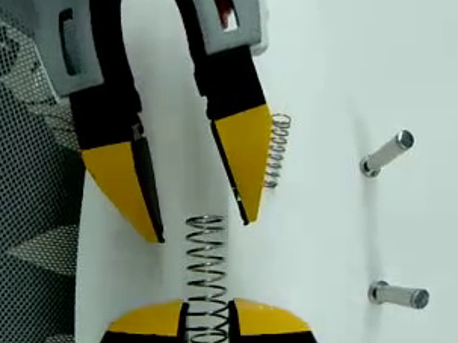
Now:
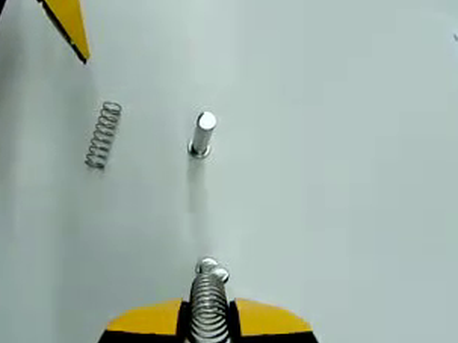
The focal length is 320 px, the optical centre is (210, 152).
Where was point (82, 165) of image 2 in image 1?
hidden
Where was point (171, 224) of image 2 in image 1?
[347, 246]
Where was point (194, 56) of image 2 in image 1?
[352, 68]
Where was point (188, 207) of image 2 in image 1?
[363, 228]
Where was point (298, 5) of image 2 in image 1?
[430, 19]
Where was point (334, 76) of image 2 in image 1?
out of view
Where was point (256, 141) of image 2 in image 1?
[418, 158]
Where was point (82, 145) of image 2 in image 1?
hidden
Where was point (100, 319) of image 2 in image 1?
out of view
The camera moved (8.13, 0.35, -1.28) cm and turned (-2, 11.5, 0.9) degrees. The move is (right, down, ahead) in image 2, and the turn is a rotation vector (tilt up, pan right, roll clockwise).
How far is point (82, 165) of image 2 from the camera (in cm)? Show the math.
Match in image 1: hidden, so can't triangulate
Depth by eye ≈ 23.2 cm
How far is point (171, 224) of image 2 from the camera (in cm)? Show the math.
Match in image 1: (347, 246)
Lens distortion: too large to triangulate
Depth by eye ≈ 22.7 cm
